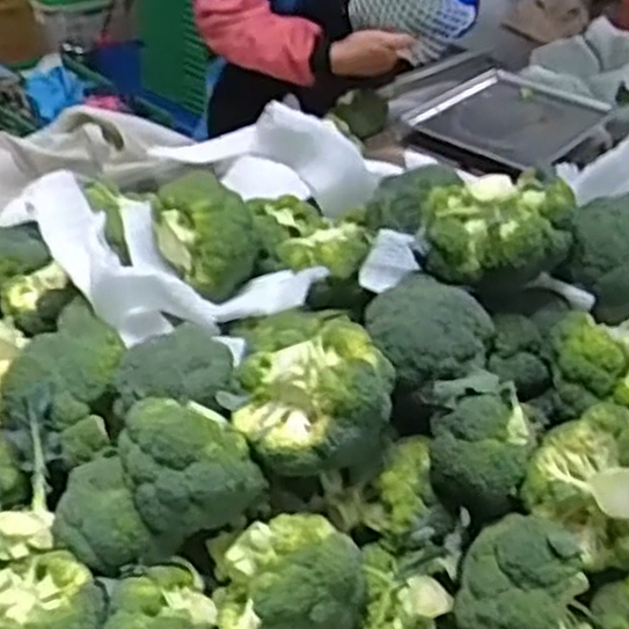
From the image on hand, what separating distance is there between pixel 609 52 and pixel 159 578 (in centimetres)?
176.4

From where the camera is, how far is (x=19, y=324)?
1.09m

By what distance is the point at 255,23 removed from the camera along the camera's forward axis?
1571 millimetres

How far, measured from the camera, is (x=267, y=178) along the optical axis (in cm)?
145.0

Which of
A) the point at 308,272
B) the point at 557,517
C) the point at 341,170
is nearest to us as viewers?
the point at 557,517

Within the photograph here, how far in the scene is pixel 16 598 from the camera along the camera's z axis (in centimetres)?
68.7

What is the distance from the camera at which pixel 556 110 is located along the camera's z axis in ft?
5.59

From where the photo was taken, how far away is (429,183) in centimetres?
94.8

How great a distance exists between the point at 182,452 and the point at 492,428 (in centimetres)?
26.5

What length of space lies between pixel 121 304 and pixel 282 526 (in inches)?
14.42

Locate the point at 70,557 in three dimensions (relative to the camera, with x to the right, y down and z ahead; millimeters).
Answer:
(-209, 208, 744)

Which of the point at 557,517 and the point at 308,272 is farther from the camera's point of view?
the point at 308,272

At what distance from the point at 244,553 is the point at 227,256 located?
0.35 metres

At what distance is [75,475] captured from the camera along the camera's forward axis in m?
0.78

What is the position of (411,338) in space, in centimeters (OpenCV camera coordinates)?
(8.9, 2.3, 81.7)

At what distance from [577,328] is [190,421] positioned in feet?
1.20

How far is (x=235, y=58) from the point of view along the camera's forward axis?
1593 mm

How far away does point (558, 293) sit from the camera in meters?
0.92

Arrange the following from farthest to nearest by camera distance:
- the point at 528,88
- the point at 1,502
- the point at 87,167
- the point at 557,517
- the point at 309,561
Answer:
1. the point at 87,167
2. the point at 528,88
3. the point at 1,502
4. the point at 557,517
5. the point at 309,561

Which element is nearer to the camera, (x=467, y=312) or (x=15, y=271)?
(x=467, y=312)

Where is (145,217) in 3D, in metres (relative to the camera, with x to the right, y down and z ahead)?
(-0.190, -0.108, 1.015)

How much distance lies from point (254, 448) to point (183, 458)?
64 millimetres

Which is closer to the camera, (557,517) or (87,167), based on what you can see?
(557,517)
